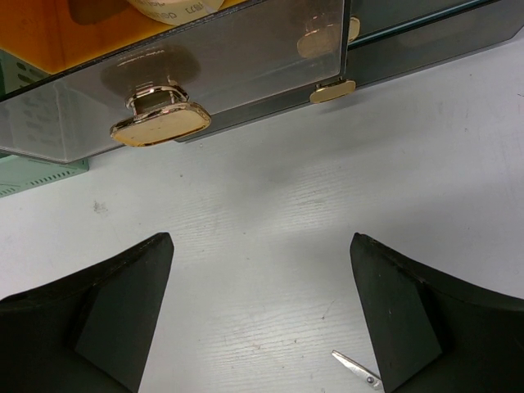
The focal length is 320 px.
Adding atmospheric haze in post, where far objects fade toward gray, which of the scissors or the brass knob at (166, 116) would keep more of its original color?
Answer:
the brass knob
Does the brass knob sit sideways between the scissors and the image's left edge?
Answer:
yes
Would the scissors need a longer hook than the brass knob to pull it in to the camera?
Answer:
yes
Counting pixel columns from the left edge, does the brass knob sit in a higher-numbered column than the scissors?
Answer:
no
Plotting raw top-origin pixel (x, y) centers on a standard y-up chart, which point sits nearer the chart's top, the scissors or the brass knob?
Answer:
the scissors
